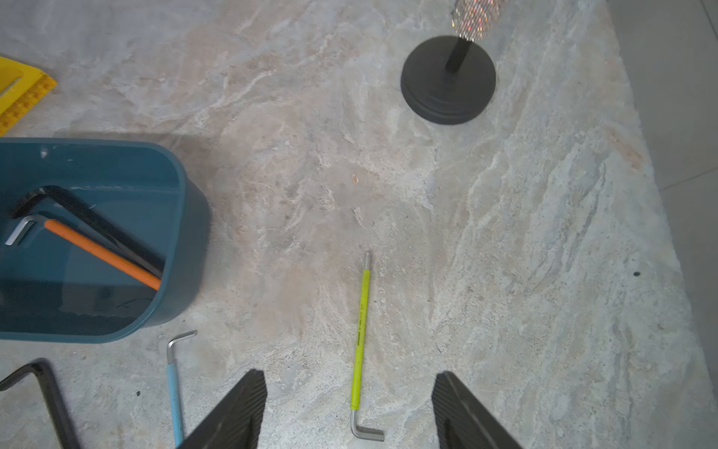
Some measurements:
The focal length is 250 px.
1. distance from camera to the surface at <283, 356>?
Maybe 0.252 metres.
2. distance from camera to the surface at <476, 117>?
Maybe 0.314 metres.
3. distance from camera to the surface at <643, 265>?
Maybe 0.265 metres.
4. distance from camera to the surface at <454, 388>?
Maybe 0.080 metres.
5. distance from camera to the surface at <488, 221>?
Maybe 0.281 metres.
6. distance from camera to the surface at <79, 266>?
Maybe 0.276 metres.
